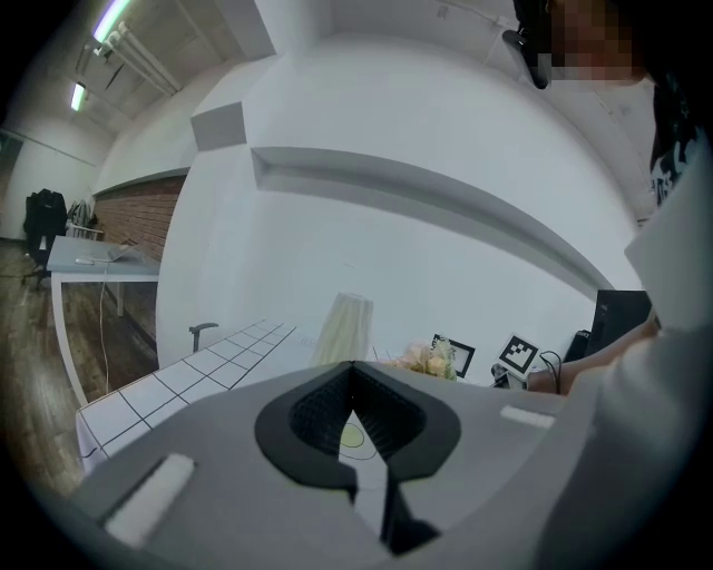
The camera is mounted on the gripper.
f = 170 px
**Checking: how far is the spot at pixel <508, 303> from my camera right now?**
67.7 cm.

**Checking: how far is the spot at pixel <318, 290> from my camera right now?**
73.8 cm.

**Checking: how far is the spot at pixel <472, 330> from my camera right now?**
69.3 cm.

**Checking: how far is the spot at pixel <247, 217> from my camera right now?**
74.7 cm.

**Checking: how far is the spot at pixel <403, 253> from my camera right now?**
71.2 cm.

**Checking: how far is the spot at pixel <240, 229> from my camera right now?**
72.2 cm.

